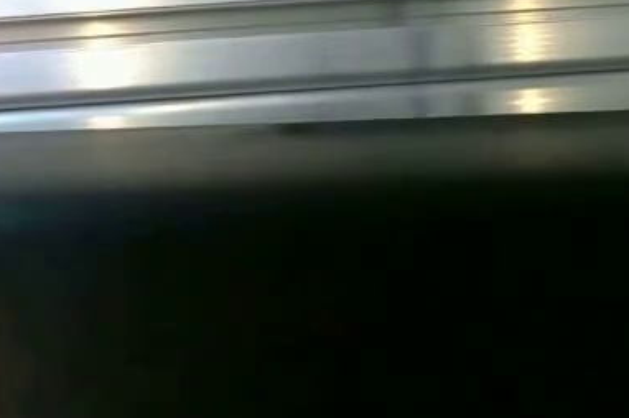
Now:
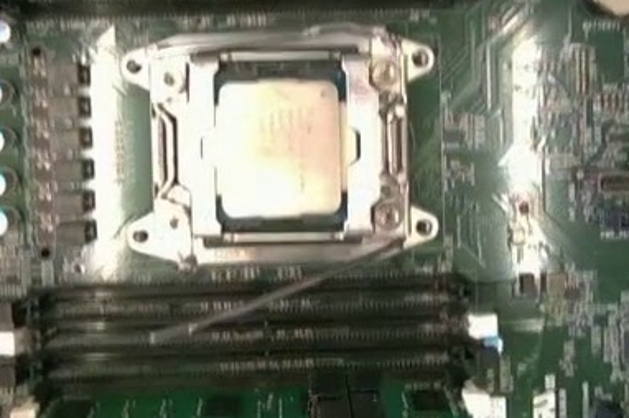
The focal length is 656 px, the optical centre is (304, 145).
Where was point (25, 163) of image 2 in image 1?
out of view
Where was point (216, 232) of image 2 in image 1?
out of view
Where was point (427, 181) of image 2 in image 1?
out of view
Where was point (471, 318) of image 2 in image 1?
out of view
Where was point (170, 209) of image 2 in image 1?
out of view
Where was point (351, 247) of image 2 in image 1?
out of view
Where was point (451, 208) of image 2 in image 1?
out of view
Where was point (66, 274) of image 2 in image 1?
out of view
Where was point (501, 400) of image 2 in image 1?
out of view
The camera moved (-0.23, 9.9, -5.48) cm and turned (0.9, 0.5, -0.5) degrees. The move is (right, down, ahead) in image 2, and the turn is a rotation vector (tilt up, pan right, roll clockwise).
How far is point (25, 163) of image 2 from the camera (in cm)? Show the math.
In image 1: out of view, so can't triangulate
Estimated depth ≈ 21.4 cm
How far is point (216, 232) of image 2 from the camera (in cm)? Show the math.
In image 1: out of view, so can't triangulate
Estimated depth ≈ 21.1 cm
